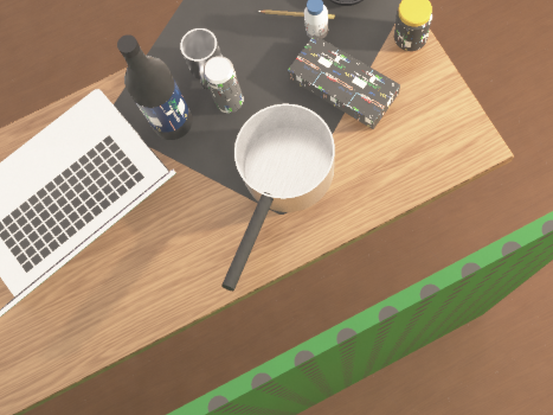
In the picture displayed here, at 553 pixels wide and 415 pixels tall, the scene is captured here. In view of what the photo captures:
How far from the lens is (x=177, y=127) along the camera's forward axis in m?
1.32

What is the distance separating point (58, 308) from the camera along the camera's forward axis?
129.4 centimetres

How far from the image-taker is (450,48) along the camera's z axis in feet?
7.78

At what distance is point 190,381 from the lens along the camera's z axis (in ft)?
7.09

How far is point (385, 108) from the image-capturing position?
1.31m

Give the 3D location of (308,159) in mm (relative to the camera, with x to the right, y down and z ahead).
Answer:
(58, -87, 1321)

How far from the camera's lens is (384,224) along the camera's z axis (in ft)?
4.23

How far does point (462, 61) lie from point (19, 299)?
171.3cm

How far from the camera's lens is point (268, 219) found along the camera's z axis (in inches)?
51.27

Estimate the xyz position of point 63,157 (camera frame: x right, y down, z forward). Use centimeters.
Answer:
(-39.4, -9.4, 135.9)

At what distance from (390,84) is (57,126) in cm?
62.4

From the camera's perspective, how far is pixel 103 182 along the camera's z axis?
1.34 meters

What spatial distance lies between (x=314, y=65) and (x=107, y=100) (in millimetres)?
397

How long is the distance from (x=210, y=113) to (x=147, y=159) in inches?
5.70

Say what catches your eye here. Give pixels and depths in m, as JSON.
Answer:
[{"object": "bottle", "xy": [316, 18], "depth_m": 1.321}, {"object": "mug", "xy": [199, 49], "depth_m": 1.394}, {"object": "can", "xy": [223, 84], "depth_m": 1.246}]
